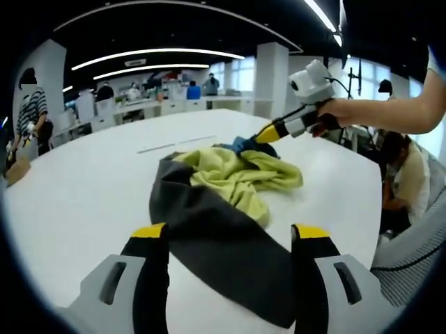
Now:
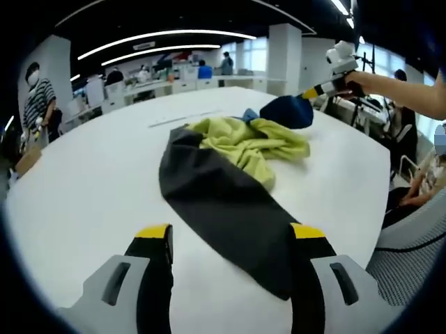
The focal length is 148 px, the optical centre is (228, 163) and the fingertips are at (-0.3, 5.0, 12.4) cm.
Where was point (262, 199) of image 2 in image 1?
[257, 236]
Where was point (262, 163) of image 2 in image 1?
[255, 199]
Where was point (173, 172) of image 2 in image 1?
[164, 209]
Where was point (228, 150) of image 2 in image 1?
[220, 185]
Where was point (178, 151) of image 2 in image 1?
[168, 187]
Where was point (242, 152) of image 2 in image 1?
[234, 186]
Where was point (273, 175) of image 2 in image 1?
[267, 209]
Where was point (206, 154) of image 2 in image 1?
[198, 191]
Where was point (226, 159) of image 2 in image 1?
[219, 196]
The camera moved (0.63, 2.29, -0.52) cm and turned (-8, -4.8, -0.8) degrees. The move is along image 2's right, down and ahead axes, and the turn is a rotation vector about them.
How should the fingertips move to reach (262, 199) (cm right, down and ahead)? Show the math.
In image 1: (257, 236)
Lens distortion: too large to triangulate
Estimated depth ≈ 18.3 cm
Right of the camera ≈ 4.3 cm
Down from the camera ≈ 4.6 cm
From the fingertips = (right, down, depth) - fingertips = (4.3, 4.6, 18.3) - (-0.3, 5.0, 12.4) = (4.6, -0.4, 5.9) cm
Between the fingers? no
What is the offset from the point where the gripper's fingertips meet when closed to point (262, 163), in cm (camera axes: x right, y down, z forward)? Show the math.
In image 1: (255, 199)
Lens distortion: small
Without the rotation = (255, 199) rotated by (8, 4.8, 0.8) degrees = (267, 179)
Disparity in y = 179 - 163 = 16 px
Pixels from centre = 179 - 163 = 16 px
Depth = (focal length * move down - pixels from centre * move ahead) / disparity = (148 * 2.29 - 16 * (-0.52)) / 16 = (338.92 - (-8.32)) / 16 = 347.24 / 16 = 21.7 cm
Right of the camera = (x - centre x) * depth / focal length = (262 - 228) * 21.7 / 148 = 5.0 cm
Down from the camera = (y - centre y) * depth / focal length = (163 - 163) * 21.7 / 148 = 0.0 cm
From the fingertips = (right, down, depth) - fingertips = (5.0, 0.0, 21.7) - (-0.3, 5.0, 12.4) = (5.3, -5.0, 9.3) cm
Between the fingers? no
